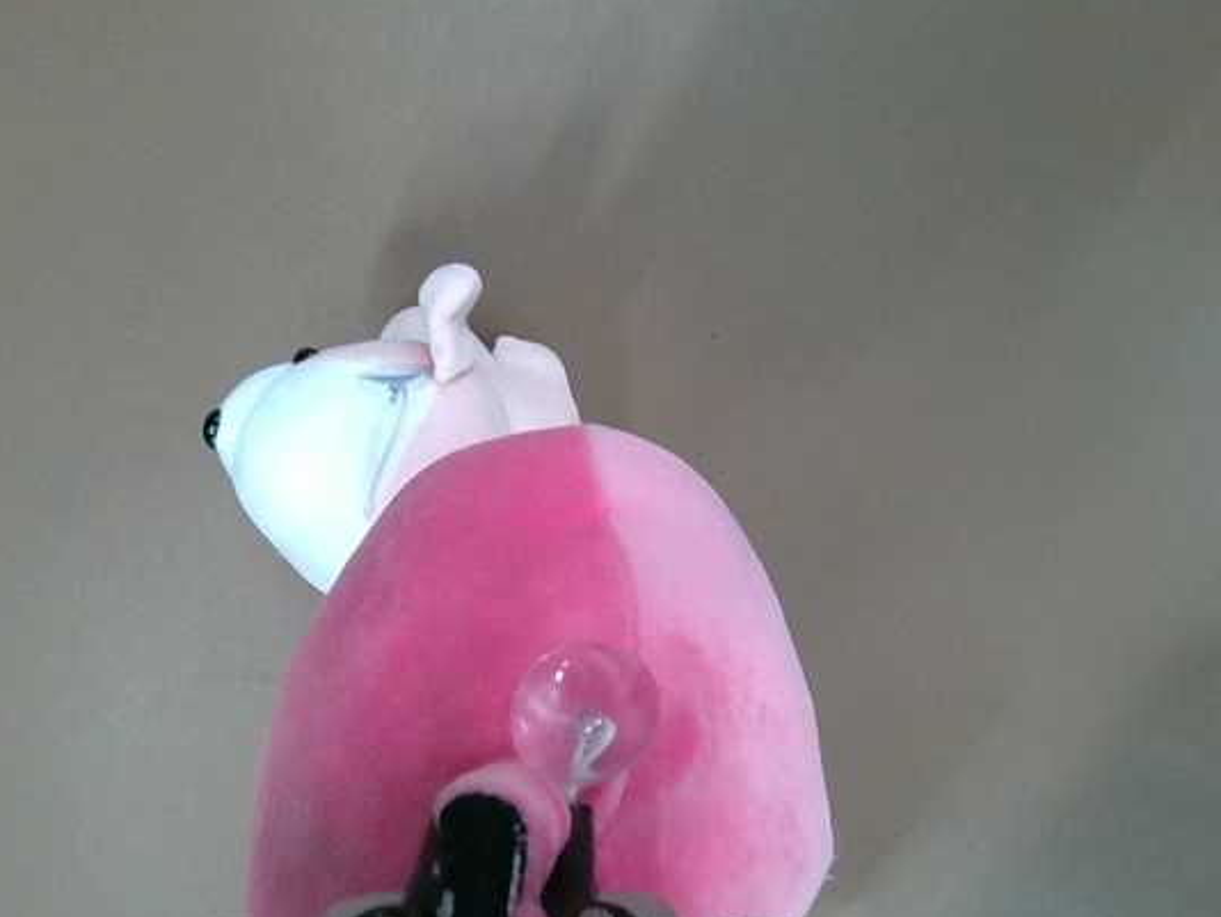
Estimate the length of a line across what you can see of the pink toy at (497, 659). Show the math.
True span ≈ 12.4 cm
Endpoints: (264, 780), (741, 533)
Apparent span = √((741 - 264)² + (780 - 533)²) = 537 px
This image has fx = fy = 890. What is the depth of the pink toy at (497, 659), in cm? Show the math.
Depth = focal length × true span / apparent span = 890 × 12.4 / 537 = 20.6 cm
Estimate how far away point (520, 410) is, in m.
0.39
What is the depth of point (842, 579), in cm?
51.0
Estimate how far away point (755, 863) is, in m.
0.19
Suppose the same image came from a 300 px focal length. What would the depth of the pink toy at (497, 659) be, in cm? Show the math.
Depth = focal length × true span / apparent span = 300 × 12.4 / 537 = 6.9 cm
